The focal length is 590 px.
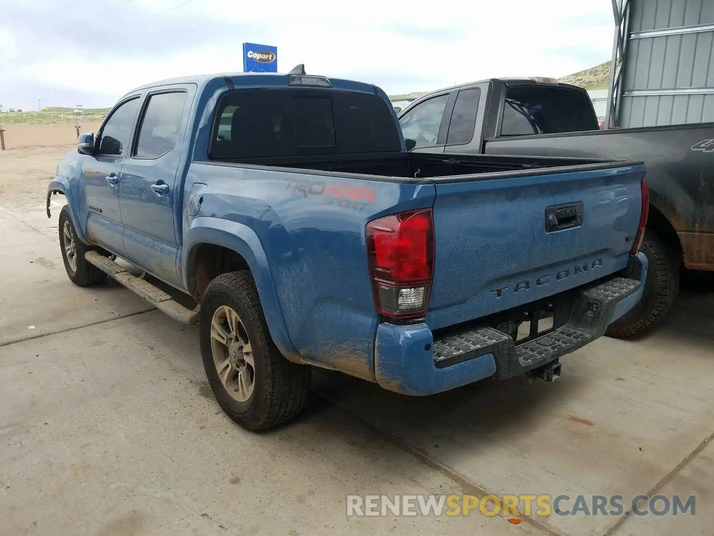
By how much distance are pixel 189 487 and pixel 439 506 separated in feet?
3.81

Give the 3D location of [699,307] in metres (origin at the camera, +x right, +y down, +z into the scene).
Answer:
(3.06, 0.36, 5.24)

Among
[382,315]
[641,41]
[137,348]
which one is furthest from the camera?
[641,41]

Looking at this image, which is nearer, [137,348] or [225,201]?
[225,201]

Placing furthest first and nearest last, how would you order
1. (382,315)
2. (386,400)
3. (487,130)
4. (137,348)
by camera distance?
1. (487,130)
2. (137,348)
3. (386,400)
4. (382,315)

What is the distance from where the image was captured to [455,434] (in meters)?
3.18

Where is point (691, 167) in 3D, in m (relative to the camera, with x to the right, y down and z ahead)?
(2.16, -0.65, 3.78)

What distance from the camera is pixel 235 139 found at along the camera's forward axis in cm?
369

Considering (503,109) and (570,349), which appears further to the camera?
(503,109)

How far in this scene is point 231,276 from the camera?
10.4 ft

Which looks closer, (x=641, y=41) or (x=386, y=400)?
(x=386, y=400)

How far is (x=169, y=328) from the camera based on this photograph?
4832mm

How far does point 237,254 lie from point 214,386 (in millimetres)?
799

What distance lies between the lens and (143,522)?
252cm

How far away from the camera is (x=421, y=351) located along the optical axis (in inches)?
91.4

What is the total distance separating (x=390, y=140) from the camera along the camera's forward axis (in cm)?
455

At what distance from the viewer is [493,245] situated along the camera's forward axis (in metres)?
2.53

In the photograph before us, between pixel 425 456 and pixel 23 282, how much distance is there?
16.7ft

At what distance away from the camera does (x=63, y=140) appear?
35.2m

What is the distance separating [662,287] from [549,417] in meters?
1.56

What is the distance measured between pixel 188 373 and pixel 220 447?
103cm

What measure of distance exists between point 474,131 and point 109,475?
4.09 meters

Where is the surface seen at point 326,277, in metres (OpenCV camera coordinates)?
(-0.13, 0.04, 2.51)
